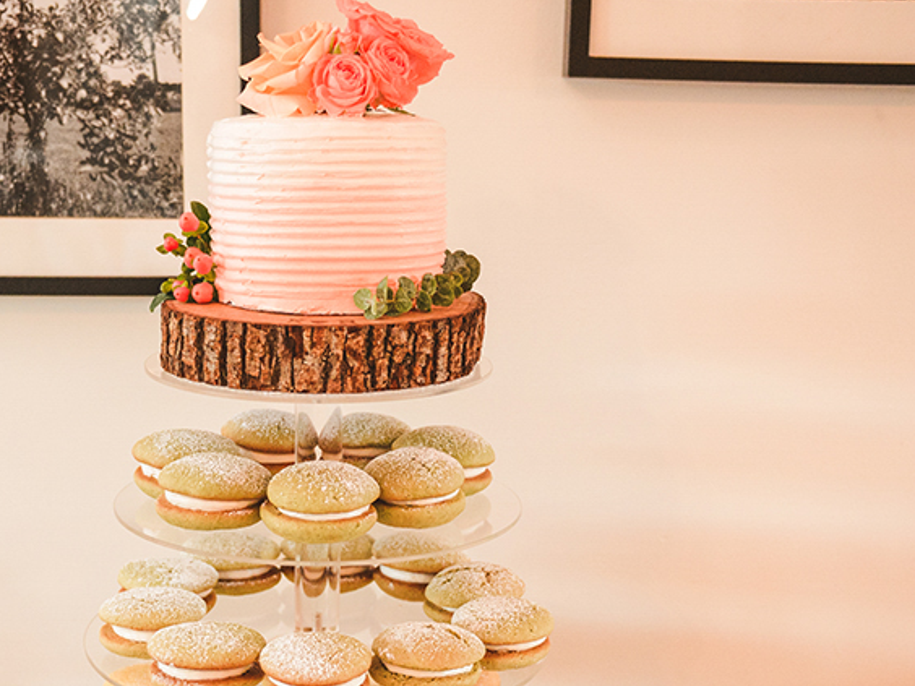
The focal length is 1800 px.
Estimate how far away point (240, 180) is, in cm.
109.0
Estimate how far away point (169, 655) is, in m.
1.15
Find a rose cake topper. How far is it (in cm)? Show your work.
Position in the image: (343, 65)
Edge pixels: (249, 83), (448, 49)
Size in pixels = √((448 - 249)² + (83 - 49)²) = 202 px
Actual size ≈ 12.3 cm
Distance = focal length · actual size / size in pixels = 1800 · 12.3 / 202 = 109.6 cm
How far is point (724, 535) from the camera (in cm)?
157.2
